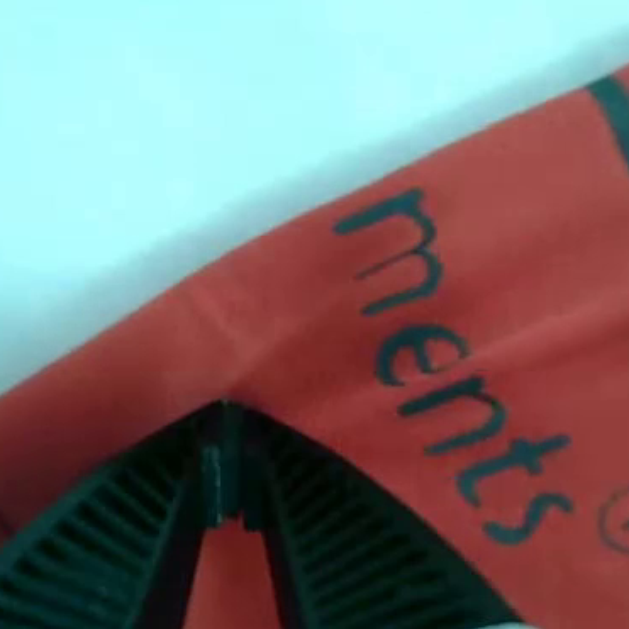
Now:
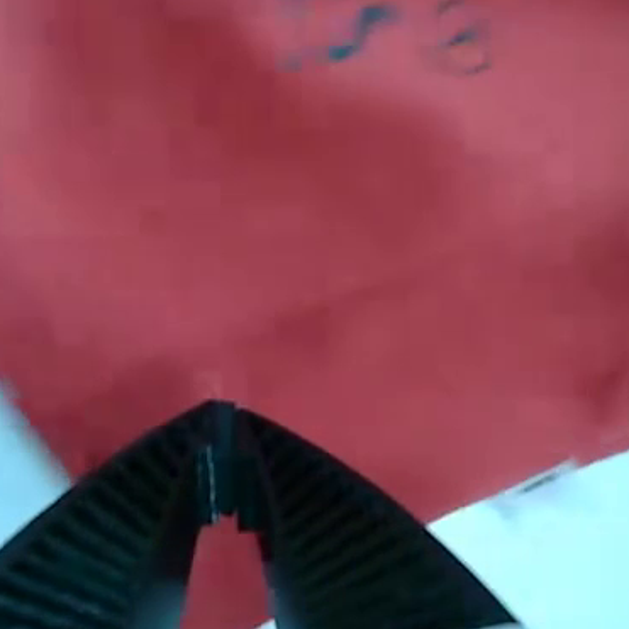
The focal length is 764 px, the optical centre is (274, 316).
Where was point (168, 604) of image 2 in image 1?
on the gripper
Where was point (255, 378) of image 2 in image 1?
out of view
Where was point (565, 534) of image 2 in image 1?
out of view
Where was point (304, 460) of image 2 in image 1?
on the gripper
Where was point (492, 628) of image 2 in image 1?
on the gripper
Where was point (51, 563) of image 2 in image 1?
on the gripper
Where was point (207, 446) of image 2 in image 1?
on the gripper
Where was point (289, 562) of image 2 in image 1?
on the gripper
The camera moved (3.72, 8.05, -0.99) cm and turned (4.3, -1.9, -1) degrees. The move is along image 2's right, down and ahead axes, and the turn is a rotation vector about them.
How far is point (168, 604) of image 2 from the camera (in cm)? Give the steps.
In image 1: it moves with the camera, so can't triangulate
Depth ≈ 10.3 cm
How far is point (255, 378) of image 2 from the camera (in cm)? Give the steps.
In image 1: out of view, so can't triangulate
Depth ≈ 13.9 cm
